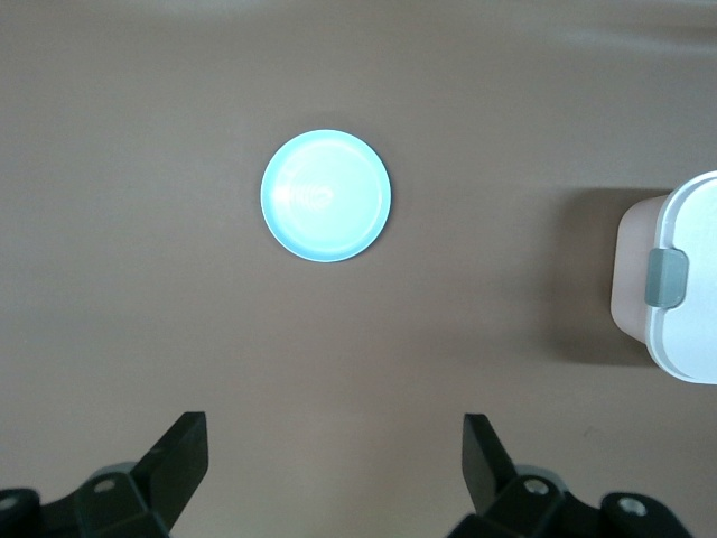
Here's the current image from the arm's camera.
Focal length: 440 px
need width of the light blue plate
(Unit: inches)
7 inches
Between the white box and the light blue plate, which is at greater depth?
the light blue plate
Determine the distance from the light blue plate at (327, 195) to the white box at (687, 294). (Unit: inches)
18 inches
